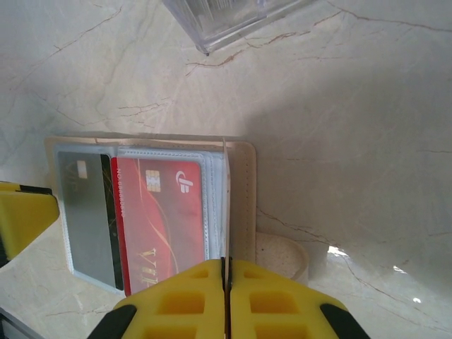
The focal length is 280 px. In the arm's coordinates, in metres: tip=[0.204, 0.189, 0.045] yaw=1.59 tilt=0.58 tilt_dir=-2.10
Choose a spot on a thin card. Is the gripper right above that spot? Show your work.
Thin card: pixel (224, 205)
Spot straight below the gripper: (268, 235)
Error right in the image ≈ -0.019 m
Error up in the image ≈ 0.014 m
Image right, in the arm's axes = (cos(yaw), sin(yaw)) = (cos(1.59), sin(1.59)) = (-0.019, 1.000)
Image up, in the arm's axes = (-sin(yaw), cos(yaw)) = (-1.000, -0.019)
Move = error right × image right + error up × image up = -0.019 × (-0.019, 1.000) + 0.014 × (-1.000, -0.019) = (-0.014, -0.019) m
New position = tip + move = (0.204, 0.189) + (-0.014, -0.019) = (0.190, 0.170) m
Distance to move = √((-0.014)² + (-0.019)²) = 0.024 m
Lined up (within 0.02 m)? 0.024 ≥ 0.02, so no
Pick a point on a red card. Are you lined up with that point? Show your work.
Red card: pixel (159, 218)
Spot straight below the gripper: (268, 235)
Error right in the image ≈ -0.055 m
Error up in the image ≈ 0.003 m
Image right, in the arm's axes = (cos(yaw), sin(yaw)) = (cos(1.59), sin(1.59)) = (-0.019, 1.000)
Image up, in the arm's axes = (-sin(yaw), cos(yaw)) = (-1.000, -0.019)
Move = error right × image right + error up × image up = -0.055 × (-0.019, 1.000) + 0.003 × (-1.000, -0.019) = (-0.002, -0.055) m
New position = tip + move = (0.204, 0.189) + (-0.002, -0.055) = (0.202, 0.134) m
Distance to move = √((-0.002)² + (-0.055)²) = 0.055 m
Lined up (within 0.02 m)? 0.055 ≥ 0.02, so no
